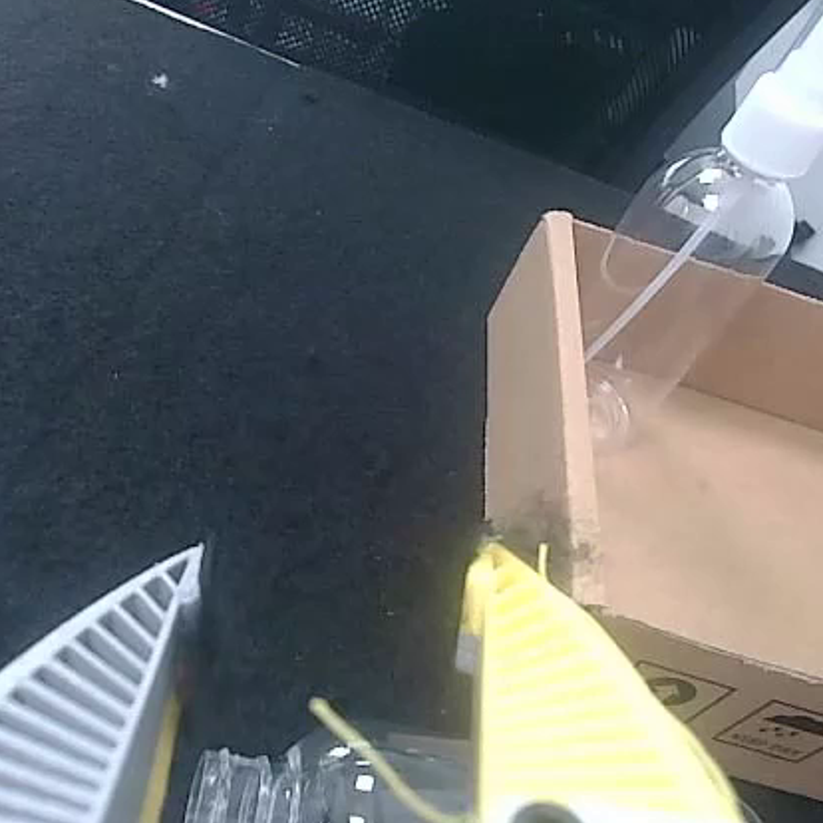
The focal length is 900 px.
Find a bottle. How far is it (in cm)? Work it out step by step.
Position in the image: (716, 209)
Endpoints: (669, 164), (779, 255)
Apparent size = sqrt((779 - 669)^2 + (255 - 164)^2) = 143 px
Actual size ≈ 4.0 cm
Depth = focal length * actual size / apparent size = 900 * 4.0 / 143 = 25.2 cm
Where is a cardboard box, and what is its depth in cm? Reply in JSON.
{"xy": [764, 551], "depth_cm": 28.3}
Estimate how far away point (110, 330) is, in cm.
25.8
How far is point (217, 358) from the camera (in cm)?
26.3
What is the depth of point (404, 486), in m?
0.25
